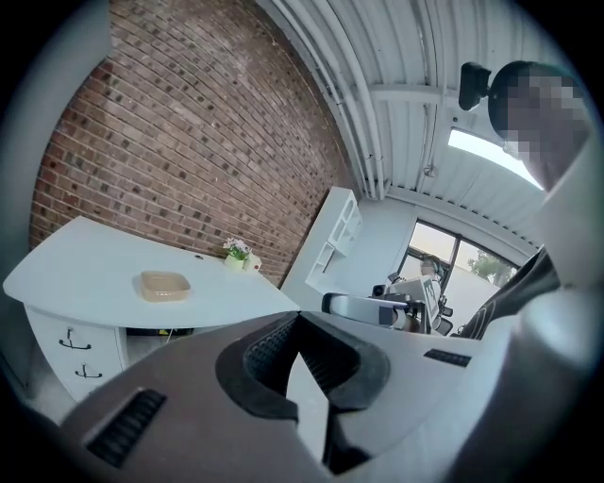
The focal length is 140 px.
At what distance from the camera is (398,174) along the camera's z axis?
2.07m

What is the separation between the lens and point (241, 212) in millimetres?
997

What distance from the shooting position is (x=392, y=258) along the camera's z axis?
2191mm

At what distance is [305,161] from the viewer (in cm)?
127.8

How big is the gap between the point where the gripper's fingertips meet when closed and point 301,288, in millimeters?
1461

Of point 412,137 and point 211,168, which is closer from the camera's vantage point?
point 211,168

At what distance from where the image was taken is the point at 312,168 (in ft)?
4.58

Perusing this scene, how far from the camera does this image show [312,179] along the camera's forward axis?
146.1 centimetres

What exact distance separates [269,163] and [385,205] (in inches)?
94.12

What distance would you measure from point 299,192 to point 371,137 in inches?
42.31

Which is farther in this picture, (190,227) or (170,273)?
(190,227)

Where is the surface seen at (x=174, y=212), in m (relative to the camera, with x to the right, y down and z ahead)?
(-0.728, -0.164, 0.653)

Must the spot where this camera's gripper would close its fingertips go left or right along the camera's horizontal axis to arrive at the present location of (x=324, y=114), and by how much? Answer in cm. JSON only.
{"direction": "right", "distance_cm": 24.4}

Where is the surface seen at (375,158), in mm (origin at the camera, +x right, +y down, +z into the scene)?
(984, -1084, 1594)

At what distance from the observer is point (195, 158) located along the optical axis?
635mm

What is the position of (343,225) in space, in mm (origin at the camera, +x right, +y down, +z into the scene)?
(537, -187, 1701)

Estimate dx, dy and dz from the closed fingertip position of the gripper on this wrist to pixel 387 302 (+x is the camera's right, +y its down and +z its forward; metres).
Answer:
(0.086, 0.013, 0.023)

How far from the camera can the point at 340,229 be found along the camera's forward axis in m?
1.65

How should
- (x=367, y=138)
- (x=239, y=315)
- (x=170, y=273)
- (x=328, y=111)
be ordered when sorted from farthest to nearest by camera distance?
(x=367, y=138)
(x=328, y=111)
(x=239, y=315)
(x=170, y=273)

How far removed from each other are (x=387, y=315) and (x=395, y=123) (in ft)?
7.24

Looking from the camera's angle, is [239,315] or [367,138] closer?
[239,315]

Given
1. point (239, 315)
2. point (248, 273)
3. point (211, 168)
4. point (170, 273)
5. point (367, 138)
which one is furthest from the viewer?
point (367, 138)

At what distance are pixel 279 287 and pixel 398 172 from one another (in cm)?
266.2

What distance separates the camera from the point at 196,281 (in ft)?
1.83

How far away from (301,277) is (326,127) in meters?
1.68

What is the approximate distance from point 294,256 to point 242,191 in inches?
39.64

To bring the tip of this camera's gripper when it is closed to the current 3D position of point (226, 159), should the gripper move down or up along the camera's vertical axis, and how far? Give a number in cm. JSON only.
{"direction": "up", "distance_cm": 57.1}
